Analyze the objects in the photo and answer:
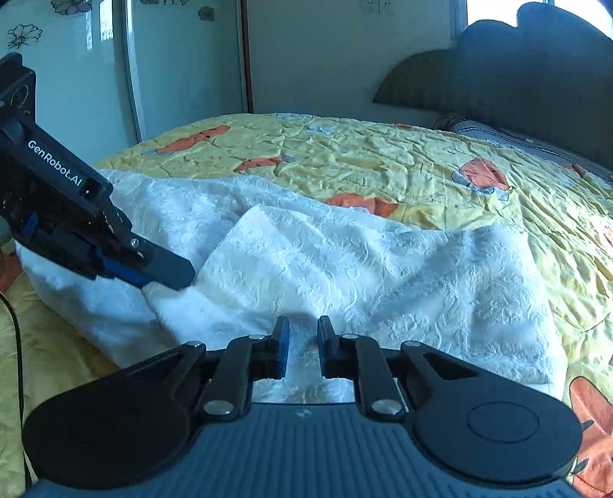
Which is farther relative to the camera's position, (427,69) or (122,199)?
(427,69)

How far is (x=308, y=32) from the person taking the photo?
3.888ft

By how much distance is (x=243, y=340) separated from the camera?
0.090m

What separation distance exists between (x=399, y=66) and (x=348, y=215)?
4.267ft

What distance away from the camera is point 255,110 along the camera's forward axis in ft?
5.174

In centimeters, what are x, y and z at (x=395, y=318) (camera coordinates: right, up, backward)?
(5.4, -3.7, -16.1)

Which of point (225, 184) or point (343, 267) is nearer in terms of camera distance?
point (343, 267)

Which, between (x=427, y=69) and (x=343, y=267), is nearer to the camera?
(x=343, y=267)

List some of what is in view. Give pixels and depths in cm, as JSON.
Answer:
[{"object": "dark padded headboard", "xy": [517, 76], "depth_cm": 86.5}, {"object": "white textured terry towel", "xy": [345, 276], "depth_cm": 18.9}]

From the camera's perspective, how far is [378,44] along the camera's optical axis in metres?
1.100

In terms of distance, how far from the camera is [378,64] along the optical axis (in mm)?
1165

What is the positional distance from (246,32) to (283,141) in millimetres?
1336

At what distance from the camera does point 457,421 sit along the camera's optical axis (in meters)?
0.048

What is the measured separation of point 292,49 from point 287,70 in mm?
129

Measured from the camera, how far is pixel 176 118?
1093 millimetres

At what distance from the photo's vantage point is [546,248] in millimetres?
228

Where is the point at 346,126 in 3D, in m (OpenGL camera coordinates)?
(0.099, 0.305, -0.623)

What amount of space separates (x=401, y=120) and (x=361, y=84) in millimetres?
276
